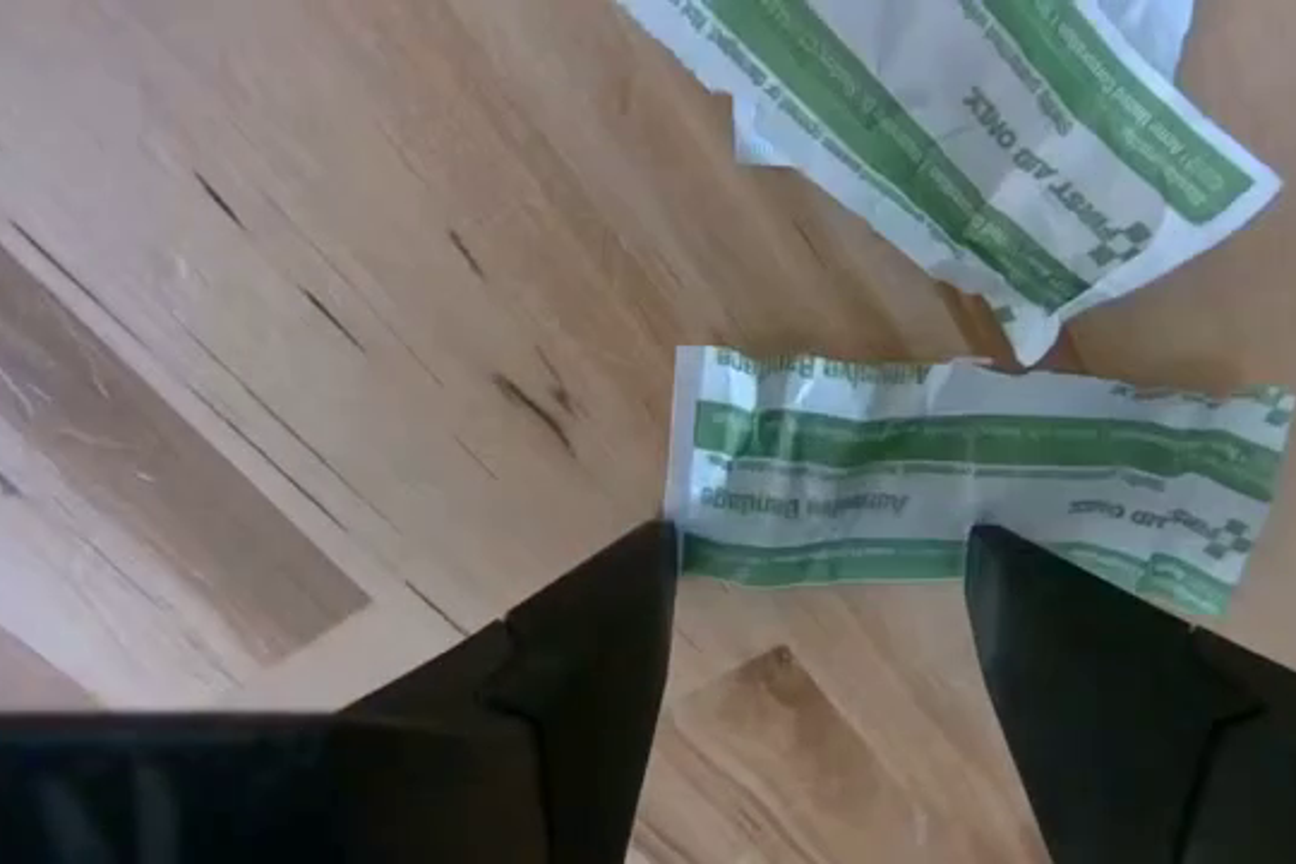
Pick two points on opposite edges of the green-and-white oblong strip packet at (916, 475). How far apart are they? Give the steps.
Physical size ~ 8.8 cm
Opposite edges: (670, 457), (1269, 502)
Size in the image = sqrt((1269 - 670)**2 + (502 - 457)**2) = 601 px
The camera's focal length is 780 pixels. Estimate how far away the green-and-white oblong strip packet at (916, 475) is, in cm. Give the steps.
Distance = focal length * physical size / size in the image = 780 * 8.8 / 601 = 11.4 cm
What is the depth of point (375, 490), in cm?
10.4
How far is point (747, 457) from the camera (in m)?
0.10
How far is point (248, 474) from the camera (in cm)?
10.1
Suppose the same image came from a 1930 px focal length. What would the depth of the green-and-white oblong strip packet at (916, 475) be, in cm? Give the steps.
Distance = focal length * physical size / size in the image = 1930 * 8.8 / 601 = 28.3 cm
